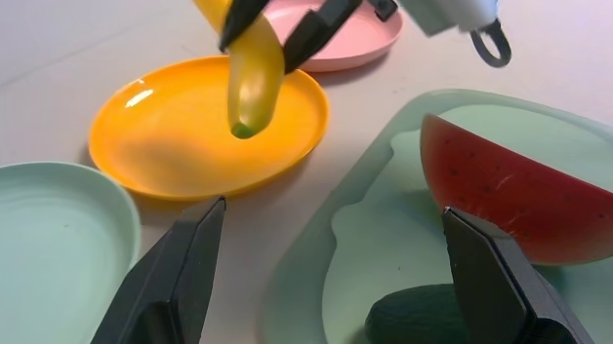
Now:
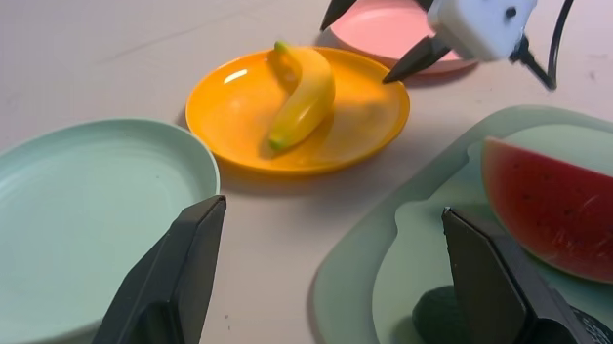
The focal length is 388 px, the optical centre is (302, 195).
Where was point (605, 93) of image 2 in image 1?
[504, 69]
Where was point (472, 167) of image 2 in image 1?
[399, 159]
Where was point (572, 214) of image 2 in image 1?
[498, 197]
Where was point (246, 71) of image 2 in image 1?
[152, 92]
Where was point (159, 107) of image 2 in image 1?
[58, 145]
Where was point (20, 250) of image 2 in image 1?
out of view
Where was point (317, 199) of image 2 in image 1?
[249, 219]
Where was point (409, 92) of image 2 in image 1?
[325, 90]
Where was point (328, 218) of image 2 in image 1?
[264, 238]
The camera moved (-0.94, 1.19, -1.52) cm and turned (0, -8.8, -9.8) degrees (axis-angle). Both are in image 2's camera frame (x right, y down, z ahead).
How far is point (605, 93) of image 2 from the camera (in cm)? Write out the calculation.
Match in image 1: (504, 69)
Lens distortion: small
With the camera's turn undone = (504, 69) rotated by (0, 8.8, 9.8) degrees = (608, 101)
Disparity in y = 101 - 93 = 8 px, too small to triangulate
Estimated depth: about 37.5 cm
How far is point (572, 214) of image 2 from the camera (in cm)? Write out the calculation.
Match in image 1: (498, 197)
Lens distortion: small
With the camera's turn undone = (498, 197) rotated by (0, 8.8, 9.8) degrees = (576, 239)
Disparity in y = 239 - 214 = 25 px
Pixels from centre = 239 - 195 = 44 px
Depth = (focal length * move down - pixels from centre * move ahead) / disparity = (388 * 1.19 - 44 * (-1.52)) / 25 = (461.72 - (-66.88)) / 25 = 528.6 / 25 = 21.1 cm
